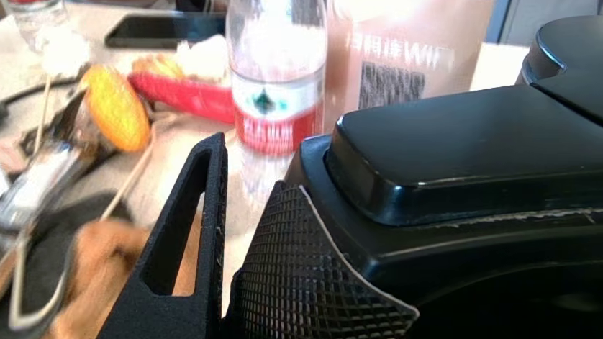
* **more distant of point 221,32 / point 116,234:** point 221,32
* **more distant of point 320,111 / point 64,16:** point 64,16
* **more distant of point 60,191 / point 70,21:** point 70,21
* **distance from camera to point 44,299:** 28 centimeters
